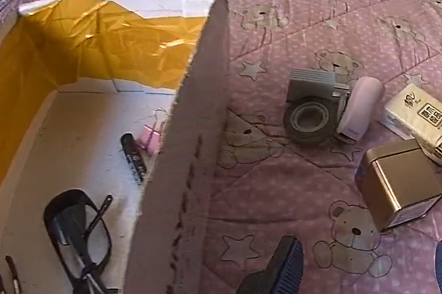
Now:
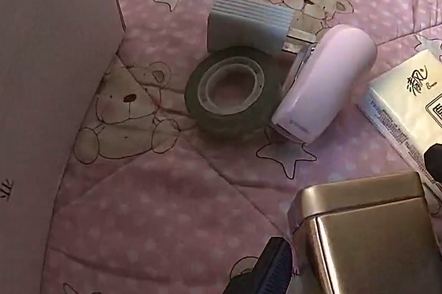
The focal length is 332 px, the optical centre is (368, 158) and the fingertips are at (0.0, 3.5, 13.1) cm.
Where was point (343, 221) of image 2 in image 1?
[385, 162]
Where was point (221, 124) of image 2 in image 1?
[308, 138]
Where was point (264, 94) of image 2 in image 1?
[329, 120]
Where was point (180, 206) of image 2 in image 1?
[293, 182]
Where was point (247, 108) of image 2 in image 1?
[321, 128]
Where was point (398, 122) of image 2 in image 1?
[404, 123]
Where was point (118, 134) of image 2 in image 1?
[246, 150]
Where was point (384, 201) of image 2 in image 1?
[407, 151]
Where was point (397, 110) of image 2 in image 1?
[402, 117]
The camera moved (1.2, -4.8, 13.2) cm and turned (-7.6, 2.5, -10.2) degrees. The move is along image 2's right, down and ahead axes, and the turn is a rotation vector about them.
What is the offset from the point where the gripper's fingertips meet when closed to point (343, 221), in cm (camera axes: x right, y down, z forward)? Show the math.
Match in image 1: (385, 162)
Lens distortion: small
Without the rotation = (385, 162) rotated by (7.6, -2.5, 10.2) degrees = (374, 120)
Parallax in y = 120 - 221 = -101 px
Pixels from centre = 120 - 158 = -38 px
Depth = (focal length × move down - pixels from centre × move ahead) / parallax = (332 × (-4.8) - (-38) × 13.2) / (-101) = (-1593.6 - (-501.6)) / (-101) = -1092 / (-101) = 10.8 cm
Right of the camera = (x - centre x) × depth / focal length = (343 - 368) × 10.8 / 332 = -0.8 cm
Down from the camera = (y - centre y) × depth / focal length = (221 - 158) × 10.8 / 332 = 2.0 cm
From the fingertips = (right, down, depth) - fingertips = (-0.8, 2.0, 10.8) - (0.0, 3.5, 13.1) = (-0.8, -1.5, -2.3) cm
Between the fingers? no
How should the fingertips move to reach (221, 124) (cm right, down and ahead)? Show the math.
Match in image 1: (308, 138)
Lens distortion: too large to triangulate
Estimated depth ≈ 13.9 cm
Right of the camera ≈ -6.6 cm
Down from the camera ≈ -1.5 cm
From the fingertips = (right, down, depth) - fingertips = (-6.6, -1.5, 13.9) - (0.0, 3.5, 13.1) = (-6.6, -5.0, 0.8) cm
Between the fingers? no
